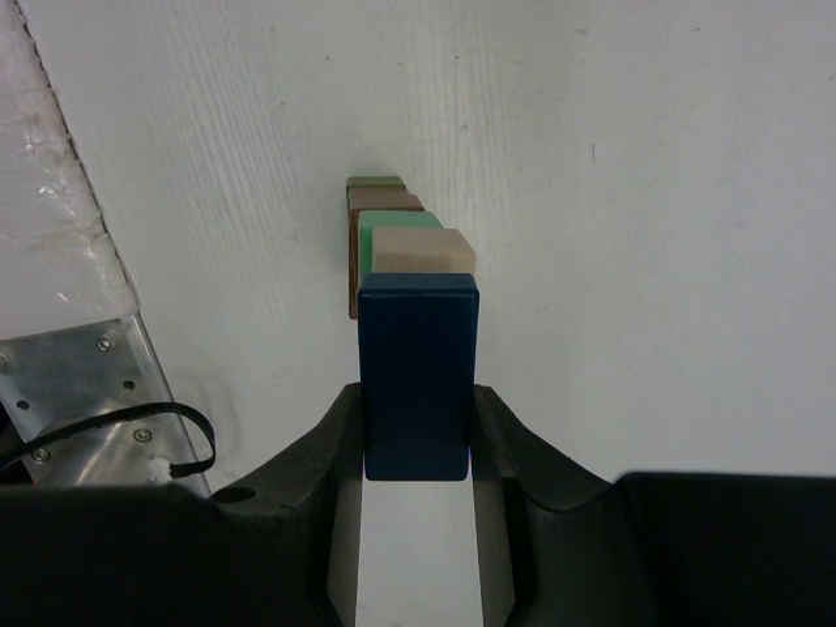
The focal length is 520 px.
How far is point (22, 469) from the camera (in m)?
0.304
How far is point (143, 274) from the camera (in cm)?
28.2
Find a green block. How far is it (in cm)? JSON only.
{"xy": [370, 218], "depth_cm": 18.6}
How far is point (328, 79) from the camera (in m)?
0.258
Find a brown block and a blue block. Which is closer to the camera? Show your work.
Brown block: at (405, 248), depth ≈ 15.3 cm
Blue block: at (416, 320), depth ≈ 12.6 cm
Depths: 12.6 < 15.3
Closer: blue block
